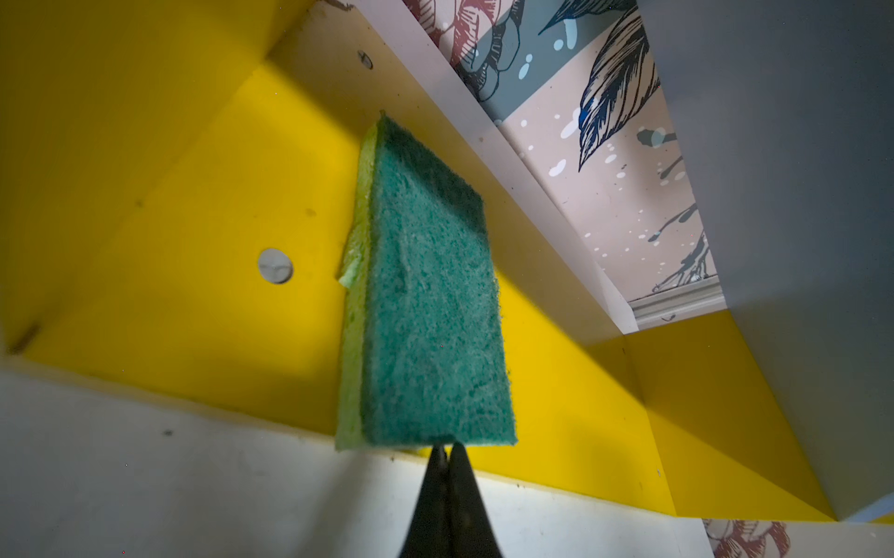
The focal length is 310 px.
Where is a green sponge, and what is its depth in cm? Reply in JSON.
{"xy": [423, 392], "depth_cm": 9.4}
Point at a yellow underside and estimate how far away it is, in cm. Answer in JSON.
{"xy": [156, 310], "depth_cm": 7.1}
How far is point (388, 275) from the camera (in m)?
0.101
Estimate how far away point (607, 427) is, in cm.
26.5
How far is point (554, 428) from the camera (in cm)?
19.5
